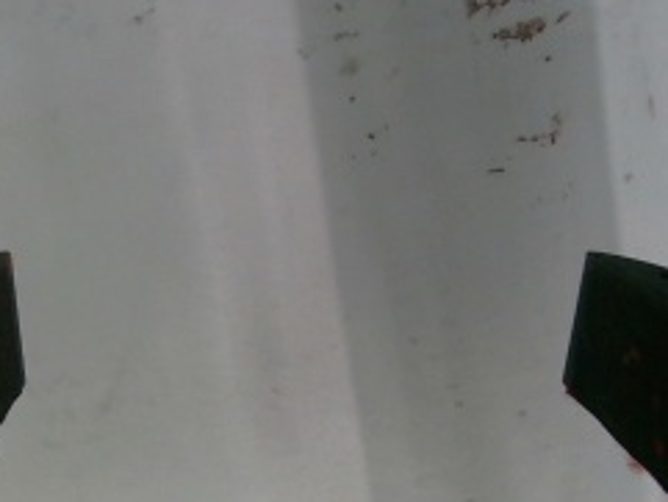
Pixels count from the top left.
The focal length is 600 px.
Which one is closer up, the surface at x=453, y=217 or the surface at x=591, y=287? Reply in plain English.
It's the surface at x=591, y=287.
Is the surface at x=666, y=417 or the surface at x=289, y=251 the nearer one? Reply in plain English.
The surface at x=666, y=417 is the nearer one.
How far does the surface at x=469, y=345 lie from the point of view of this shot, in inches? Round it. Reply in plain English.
9 inches or so.
